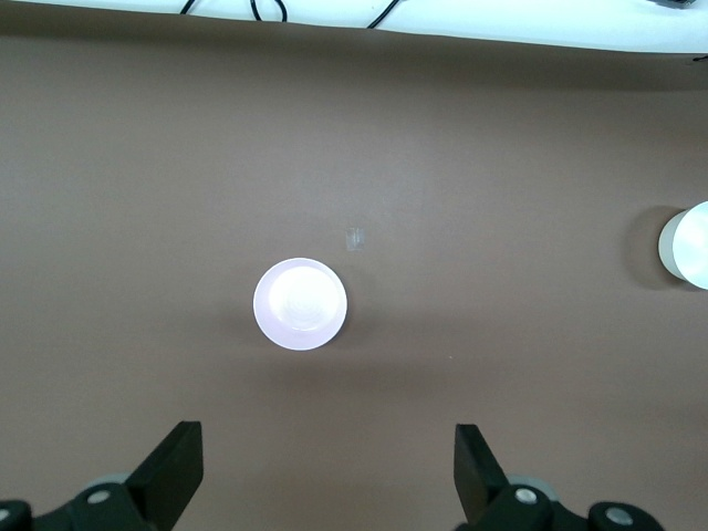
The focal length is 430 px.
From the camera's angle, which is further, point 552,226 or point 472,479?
point 552,226

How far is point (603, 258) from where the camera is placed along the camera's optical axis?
1.938 feet

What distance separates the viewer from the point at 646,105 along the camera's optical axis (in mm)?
567

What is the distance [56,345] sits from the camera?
0.594 meters

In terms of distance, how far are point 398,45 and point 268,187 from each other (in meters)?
0.254

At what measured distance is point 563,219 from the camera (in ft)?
1.916

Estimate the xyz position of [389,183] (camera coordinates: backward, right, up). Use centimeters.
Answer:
(-57.7, 4.4, 11.7)

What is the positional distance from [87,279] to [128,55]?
30.3cm

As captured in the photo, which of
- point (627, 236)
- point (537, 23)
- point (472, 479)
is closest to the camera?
point (472, 479)

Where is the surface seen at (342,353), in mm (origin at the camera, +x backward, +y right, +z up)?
(-602, -21, -117)

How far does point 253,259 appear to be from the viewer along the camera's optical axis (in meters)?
0.586

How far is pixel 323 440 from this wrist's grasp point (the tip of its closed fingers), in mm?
489

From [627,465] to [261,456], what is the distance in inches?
21.09

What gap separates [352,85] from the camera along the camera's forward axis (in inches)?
22.20

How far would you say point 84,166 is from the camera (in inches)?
22.38

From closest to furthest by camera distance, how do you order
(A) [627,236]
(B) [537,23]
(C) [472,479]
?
(C) [472,479], (B) [537,23], (A) [627,236]

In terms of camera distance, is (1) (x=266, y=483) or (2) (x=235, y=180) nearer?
(2) (x=235, y=180)

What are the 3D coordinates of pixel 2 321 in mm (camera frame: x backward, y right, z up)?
(-589, -492, -71)

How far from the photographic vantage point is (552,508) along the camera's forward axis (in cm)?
10.1

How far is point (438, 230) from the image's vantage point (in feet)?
1.915

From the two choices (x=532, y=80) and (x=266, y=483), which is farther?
(x=266, y=483)

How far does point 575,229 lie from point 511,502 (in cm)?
56.2

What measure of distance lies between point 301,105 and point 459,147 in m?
0.218

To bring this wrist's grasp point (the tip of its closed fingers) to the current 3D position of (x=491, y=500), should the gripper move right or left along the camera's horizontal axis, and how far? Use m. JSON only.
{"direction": "right", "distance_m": 0.045}

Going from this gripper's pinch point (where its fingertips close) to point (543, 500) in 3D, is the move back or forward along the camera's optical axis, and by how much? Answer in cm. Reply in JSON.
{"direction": "back", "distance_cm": 6.2}

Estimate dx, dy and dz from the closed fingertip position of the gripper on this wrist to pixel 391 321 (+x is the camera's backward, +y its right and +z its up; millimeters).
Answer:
(-433, 57, -9)

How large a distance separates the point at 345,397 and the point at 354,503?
164 mm
